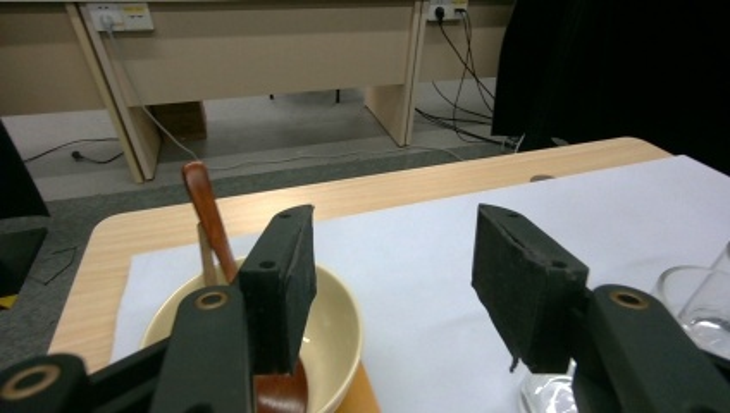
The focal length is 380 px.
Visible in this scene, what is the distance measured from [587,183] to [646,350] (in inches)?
18.95

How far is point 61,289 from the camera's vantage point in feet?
3.65

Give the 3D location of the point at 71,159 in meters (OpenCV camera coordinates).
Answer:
(-1.345, -0.223, 1.700)

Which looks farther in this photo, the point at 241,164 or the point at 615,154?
the point at 241,164

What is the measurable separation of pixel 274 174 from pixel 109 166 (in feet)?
2.46

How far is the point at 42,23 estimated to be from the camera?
116.9 cm

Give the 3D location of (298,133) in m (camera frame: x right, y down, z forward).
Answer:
(-0.348, -0.396, 1.993)

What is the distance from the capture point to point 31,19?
1156 mm

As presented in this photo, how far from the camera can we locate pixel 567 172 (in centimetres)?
52.4

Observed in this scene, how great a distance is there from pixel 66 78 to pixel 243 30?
63.0 cm

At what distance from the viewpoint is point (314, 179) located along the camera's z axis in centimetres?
164.8

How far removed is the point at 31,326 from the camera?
39.80 inches

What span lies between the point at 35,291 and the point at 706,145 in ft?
6.67

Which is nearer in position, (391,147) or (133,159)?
(133,159)

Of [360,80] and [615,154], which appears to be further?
[360,80]

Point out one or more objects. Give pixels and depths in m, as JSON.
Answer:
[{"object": "bowl", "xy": [338, 327], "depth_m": 0.244}]

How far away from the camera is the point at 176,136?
187.2cm

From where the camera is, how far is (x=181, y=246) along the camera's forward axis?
0.36 metres
